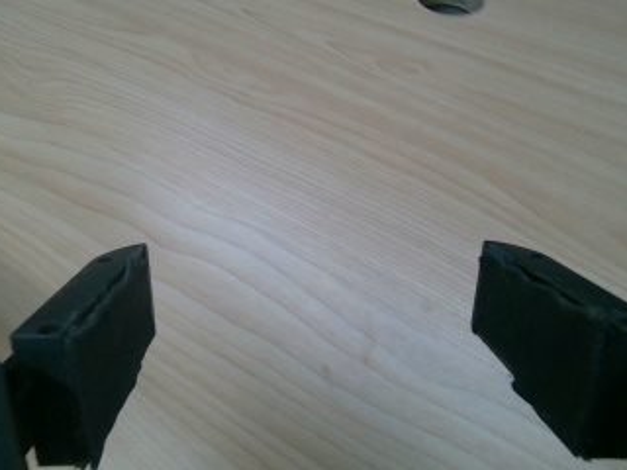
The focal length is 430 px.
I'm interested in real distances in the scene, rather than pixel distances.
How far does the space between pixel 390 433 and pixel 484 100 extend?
202mm

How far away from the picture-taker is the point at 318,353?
0.575 ft

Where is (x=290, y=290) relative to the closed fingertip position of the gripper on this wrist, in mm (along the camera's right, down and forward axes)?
(-10, 18, 77)

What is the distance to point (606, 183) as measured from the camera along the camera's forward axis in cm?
23.4

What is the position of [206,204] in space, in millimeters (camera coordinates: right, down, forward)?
(-55, -15, 214)

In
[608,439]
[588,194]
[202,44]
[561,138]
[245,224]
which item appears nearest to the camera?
[608,439]

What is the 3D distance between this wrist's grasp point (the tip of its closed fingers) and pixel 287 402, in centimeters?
7.7

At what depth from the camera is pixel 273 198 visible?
0.714 feet

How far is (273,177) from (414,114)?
0.10 m

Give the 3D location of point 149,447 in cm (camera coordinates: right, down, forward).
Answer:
(-6.0, 7.8, 15.1)

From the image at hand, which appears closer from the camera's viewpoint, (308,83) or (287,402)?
(287,402)

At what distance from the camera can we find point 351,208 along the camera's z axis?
0.713 feet

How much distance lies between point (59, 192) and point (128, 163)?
38mm

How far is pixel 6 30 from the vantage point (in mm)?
296

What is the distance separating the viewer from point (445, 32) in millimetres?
305

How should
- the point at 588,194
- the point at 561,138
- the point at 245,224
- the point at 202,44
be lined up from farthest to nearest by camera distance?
the point at 202,44, the point at 561,138, the point at 588,194, the point at 245,224

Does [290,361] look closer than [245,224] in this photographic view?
Yes

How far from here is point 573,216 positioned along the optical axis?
221 mm

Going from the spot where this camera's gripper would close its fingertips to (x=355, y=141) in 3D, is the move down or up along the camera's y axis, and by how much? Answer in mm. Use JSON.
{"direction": "up", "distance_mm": 59}

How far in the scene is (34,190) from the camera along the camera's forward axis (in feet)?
0.70

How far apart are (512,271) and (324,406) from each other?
10.3cm

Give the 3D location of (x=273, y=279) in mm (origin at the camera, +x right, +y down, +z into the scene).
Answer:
(-19, 20, 193)

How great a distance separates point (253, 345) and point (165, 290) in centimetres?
4.8

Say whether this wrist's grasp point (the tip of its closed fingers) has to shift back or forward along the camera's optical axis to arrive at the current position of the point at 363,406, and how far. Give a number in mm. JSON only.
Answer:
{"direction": "forward", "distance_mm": 53}

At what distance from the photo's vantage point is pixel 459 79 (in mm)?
276

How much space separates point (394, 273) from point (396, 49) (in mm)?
172

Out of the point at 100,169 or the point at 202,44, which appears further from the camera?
the point at 202,44
